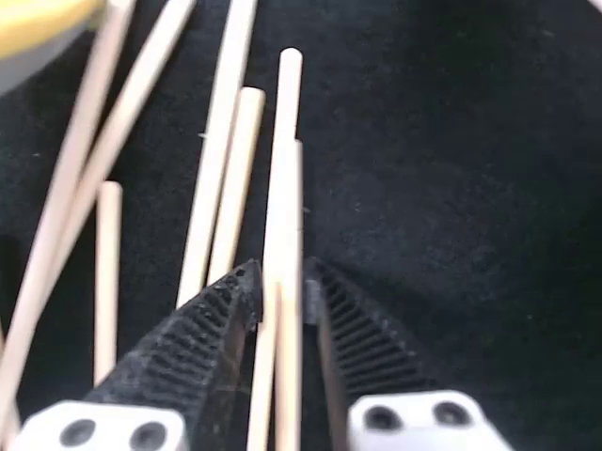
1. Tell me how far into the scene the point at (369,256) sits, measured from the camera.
About 0.122 m.
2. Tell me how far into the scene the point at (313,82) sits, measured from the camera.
About 0.116 m.
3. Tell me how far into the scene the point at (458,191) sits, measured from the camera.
About 0.118 m.
